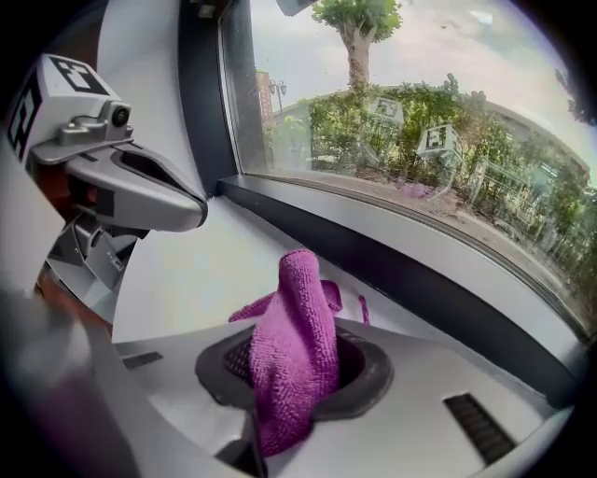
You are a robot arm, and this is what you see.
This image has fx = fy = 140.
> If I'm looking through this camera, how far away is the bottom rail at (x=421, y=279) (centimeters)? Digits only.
8.5
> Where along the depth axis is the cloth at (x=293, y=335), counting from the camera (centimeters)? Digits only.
6.6
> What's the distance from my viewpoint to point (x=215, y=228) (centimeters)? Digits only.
26.1
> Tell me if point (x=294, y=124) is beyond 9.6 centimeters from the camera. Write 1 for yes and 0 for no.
1
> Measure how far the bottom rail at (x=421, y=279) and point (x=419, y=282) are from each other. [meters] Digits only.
0.003
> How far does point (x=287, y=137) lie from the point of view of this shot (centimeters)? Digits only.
24.8
